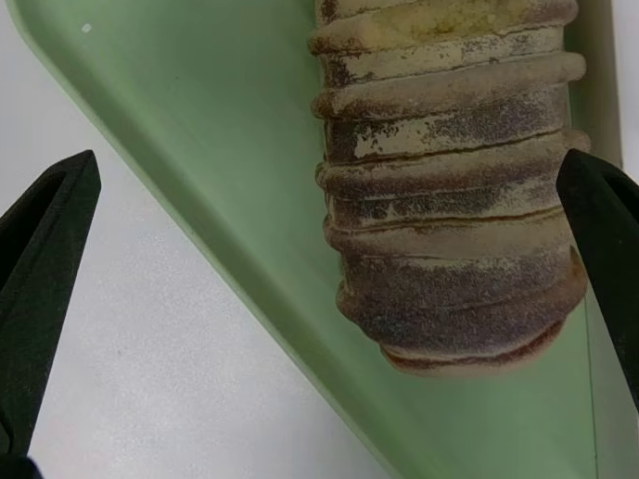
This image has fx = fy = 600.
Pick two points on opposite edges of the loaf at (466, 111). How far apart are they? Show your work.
Real size ≈ 5.8 cm
Edge pixels: (324, 120), (567, 106)
Apparent size = √((567 − 324)² + (120 − 106)²) = 243 px
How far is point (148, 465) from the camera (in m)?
0.213
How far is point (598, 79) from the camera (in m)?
0.150
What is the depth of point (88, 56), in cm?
18.7
